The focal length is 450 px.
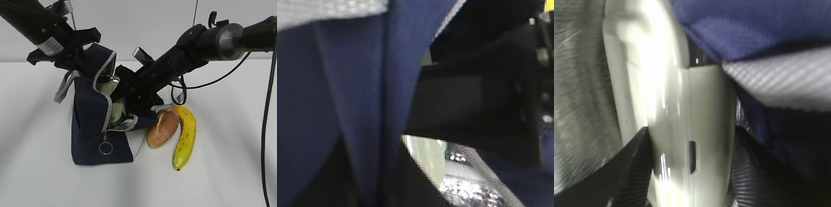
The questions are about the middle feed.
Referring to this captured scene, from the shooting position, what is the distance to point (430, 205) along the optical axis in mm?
84

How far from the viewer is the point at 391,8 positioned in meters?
0.090

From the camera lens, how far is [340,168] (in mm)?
95

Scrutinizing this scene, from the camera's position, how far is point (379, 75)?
9.3 cm

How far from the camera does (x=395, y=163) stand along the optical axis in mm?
98

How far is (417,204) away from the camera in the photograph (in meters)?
0.084

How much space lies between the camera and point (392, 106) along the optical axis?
0.096 meters
